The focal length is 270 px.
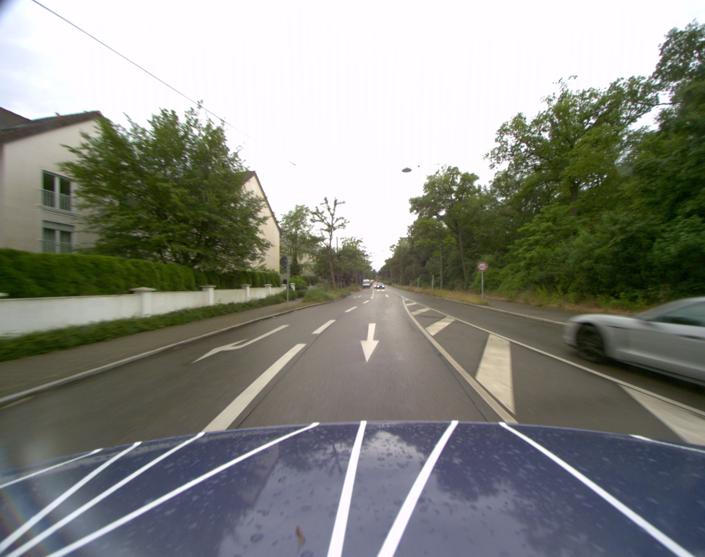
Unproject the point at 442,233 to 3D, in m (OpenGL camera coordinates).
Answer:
(13.98, 6.91, -41.15)

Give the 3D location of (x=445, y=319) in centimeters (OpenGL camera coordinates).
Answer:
(399, -177, -1132)

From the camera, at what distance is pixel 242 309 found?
50.4ft

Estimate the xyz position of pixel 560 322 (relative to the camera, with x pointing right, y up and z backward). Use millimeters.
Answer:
(8103, -1715, -10102)

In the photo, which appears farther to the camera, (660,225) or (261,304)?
(261,304)

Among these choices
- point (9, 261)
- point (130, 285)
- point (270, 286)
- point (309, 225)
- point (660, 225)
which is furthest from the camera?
point (309, 225)

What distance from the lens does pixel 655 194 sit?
12739mm

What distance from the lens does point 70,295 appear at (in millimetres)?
7897

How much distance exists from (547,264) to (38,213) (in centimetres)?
3057

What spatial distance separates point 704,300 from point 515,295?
10747mm

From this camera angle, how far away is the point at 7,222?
13.8m

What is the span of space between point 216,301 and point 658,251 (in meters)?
20.1

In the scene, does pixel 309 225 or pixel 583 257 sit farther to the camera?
pixel 309 225

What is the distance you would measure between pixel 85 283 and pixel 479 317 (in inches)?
562

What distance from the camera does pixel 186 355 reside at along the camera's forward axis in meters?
6.86

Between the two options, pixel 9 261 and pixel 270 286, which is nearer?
pixel 9 261

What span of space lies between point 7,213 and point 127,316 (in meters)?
11.0

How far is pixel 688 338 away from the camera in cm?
352

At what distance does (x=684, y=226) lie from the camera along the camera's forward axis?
9.93 m

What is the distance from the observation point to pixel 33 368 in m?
5.63

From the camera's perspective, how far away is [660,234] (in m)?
11.0

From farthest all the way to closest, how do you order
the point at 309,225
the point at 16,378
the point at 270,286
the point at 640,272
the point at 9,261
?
the point at 309,225 → the point at 270,286 → the point at 640,272 → the point at 9,261 → the point at 16,378

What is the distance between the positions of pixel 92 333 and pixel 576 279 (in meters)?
23.3
